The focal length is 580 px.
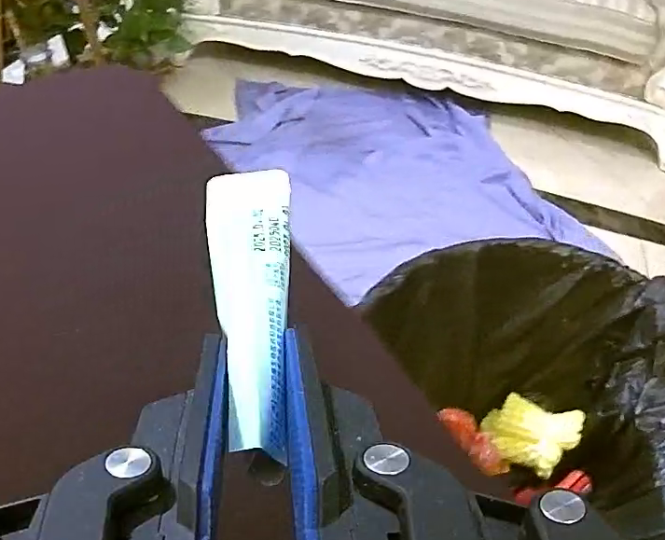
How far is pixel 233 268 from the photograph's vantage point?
13.9cm

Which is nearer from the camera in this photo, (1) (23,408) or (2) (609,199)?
(1) (23,408)

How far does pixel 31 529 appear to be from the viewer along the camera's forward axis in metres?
0.070

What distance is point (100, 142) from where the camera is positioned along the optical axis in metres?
0.297

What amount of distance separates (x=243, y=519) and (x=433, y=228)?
1105 mm

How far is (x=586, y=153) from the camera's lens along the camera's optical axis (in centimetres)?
153.9

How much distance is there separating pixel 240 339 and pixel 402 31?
1.540 meters

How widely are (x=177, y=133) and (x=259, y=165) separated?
104.7 cm

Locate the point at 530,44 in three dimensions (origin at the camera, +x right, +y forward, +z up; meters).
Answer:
(0.559, 1.418, 0.598)

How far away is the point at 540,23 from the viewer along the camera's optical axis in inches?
52.80

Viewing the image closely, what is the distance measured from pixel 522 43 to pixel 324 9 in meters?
0.571

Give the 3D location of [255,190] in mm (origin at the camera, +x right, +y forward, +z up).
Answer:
(-21, 151, 21)

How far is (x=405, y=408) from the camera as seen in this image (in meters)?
0.197

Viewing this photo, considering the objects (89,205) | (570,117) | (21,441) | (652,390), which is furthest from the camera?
(570,117)

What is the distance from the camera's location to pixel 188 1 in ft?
5.111

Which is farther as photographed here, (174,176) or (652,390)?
(652,390)

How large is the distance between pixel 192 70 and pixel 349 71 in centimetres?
50.1

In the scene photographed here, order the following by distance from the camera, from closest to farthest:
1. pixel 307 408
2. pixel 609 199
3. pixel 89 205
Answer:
pixel 307 408 < pixel 89 205 < pixel 609 199

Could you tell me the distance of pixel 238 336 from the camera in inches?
5.07

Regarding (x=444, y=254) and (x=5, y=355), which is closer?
(x=5, y=355)

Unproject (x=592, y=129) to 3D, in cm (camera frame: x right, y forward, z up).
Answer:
(83.1, 163.3, 41.7)

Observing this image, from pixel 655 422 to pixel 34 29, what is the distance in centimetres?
156.1

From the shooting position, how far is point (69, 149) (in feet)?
0.950
